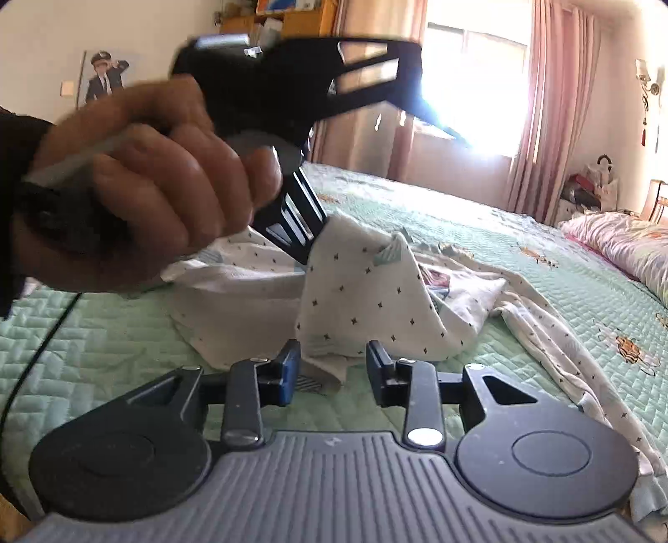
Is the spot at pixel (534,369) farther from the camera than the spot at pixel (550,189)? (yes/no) No.
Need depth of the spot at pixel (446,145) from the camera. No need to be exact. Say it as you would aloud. Two thousand two hundred twenty-five millimetres.
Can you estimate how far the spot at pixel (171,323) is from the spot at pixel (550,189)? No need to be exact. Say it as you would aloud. Two thousand five hundred fifty-one millimetres.
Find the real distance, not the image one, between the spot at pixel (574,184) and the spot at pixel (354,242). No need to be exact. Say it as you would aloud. Two thousand four hundred fifty-one millimetres.
